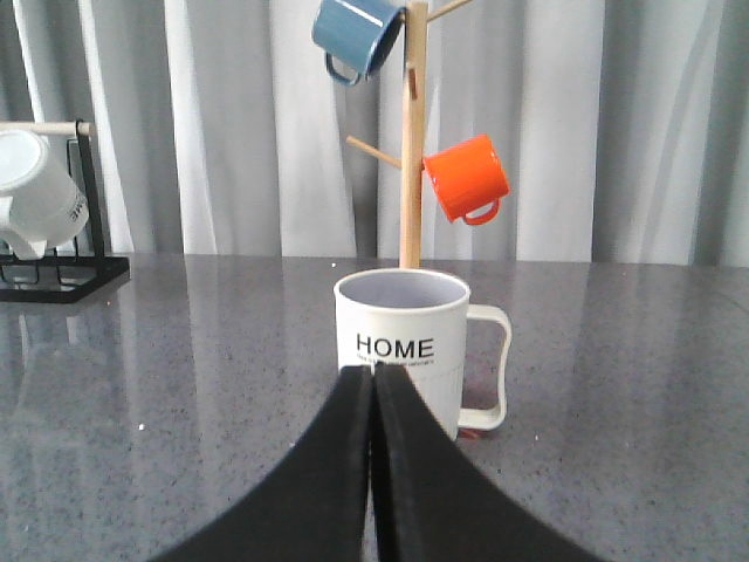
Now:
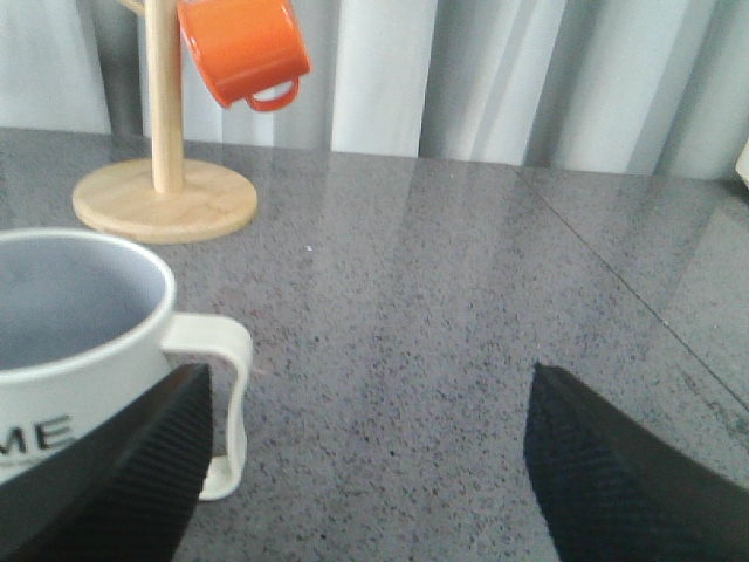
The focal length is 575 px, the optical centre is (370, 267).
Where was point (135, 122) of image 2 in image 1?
[368, 250]
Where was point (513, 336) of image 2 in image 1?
[689, 371]
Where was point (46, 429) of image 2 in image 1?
[423, 344]
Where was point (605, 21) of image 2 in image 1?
[747, 142]
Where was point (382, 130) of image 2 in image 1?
[559, 241]
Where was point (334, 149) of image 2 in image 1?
[519, 259]
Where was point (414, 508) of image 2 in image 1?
[621, 453]
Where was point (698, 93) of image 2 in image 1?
out of view
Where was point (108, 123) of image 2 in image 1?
[355, 251]
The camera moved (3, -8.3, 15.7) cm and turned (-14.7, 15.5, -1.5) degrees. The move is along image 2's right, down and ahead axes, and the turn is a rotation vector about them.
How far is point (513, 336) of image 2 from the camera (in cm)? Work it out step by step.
Same point in image 1: (689, 371)
Lens distortion: small
Without the rotation = (689, 371) rotated by (14.7, -15.5, 1.5) degrees = (504, 224)
Parallax in y = 224 - 336 = -112 px
Pixels from centre = 224 - 267 = -43 px
Depth = (focal length * move down - pixels from centre * move ahead) / parallax = (575 * (-8.3) - (-43) * 15.7) / (-112) = (-4772.5 - (-675.1)) / (-112) = -4097.4 / (-112) = 36.6 cm
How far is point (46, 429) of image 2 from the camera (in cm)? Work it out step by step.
Same point in image 1: (423, 344)
Lens distortion: small
Without the rotation = (423, 344) rotated by (14.7, -15.5, 1.5) degrees = (265, 194)
Parallax in y = 194 - 429 = -235 px
Pixels from centre = 194 - 267 = -73 px
Depth = (focal length * move down - pixels from centre * move ahead) / parallax = (575 * (-8.3) - (-73) * 15.7) / (-235) = (-4772.5 - (-1146.1)) / (-235) = -3626.4 / (-235) = 15.4 cm
